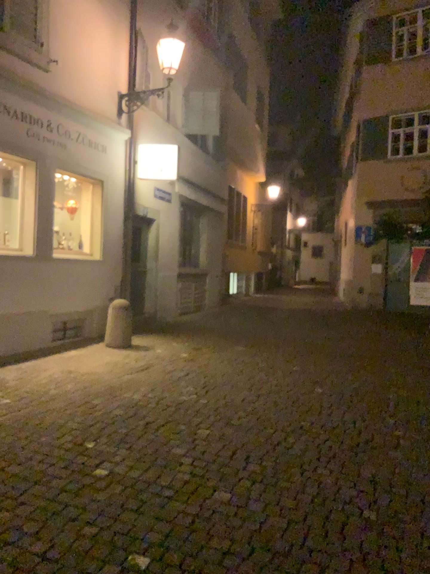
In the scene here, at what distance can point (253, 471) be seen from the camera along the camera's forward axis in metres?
3.32

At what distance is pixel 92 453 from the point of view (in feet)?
11.2

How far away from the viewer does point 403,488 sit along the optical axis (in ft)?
10.7

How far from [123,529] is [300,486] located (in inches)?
47.1

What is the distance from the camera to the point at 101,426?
12.8 feet

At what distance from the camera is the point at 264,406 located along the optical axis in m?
4.72

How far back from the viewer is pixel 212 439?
12.5ft

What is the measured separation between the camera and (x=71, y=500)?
2.80 meters

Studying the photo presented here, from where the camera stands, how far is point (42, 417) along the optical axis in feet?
13.1

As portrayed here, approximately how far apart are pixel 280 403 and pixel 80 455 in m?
2.16

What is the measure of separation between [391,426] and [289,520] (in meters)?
2.05

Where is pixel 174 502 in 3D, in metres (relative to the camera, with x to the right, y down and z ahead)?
(-0.23, 1.31, 2.85)

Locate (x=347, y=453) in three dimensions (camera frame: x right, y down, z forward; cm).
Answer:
(103, 134, 374)

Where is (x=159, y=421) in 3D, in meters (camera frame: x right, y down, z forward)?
(-0.47, 1.20, 4.10)

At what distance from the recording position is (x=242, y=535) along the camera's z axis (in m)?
2.57
